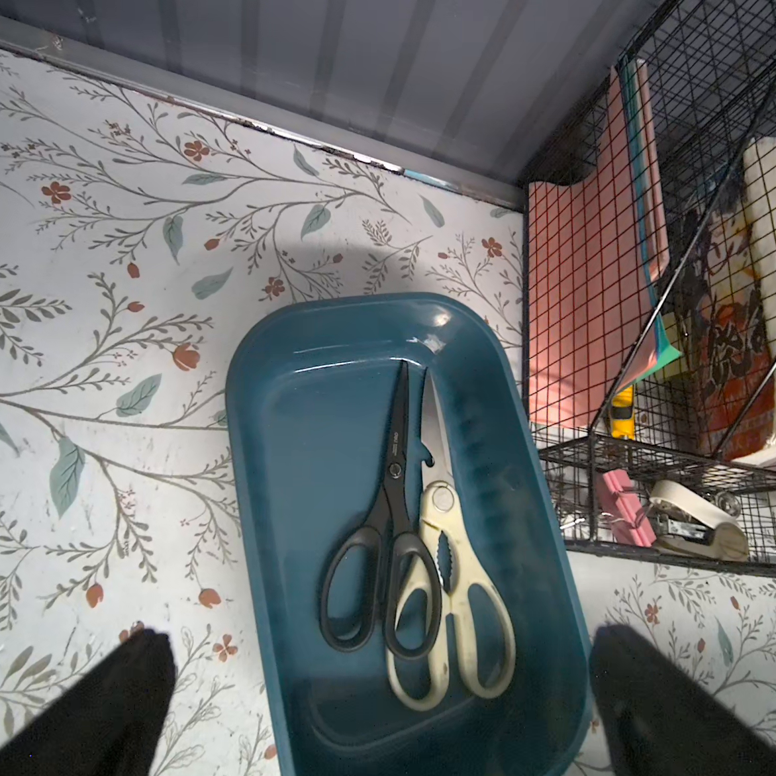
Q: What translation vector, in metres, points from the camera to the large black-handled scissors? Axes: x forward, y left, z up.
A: (0.278, -0.007, -0.082)
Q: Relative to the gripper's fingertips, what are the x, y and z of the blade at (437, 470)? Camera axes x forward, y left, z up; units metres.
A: (0.205, -0.041, 0.003)
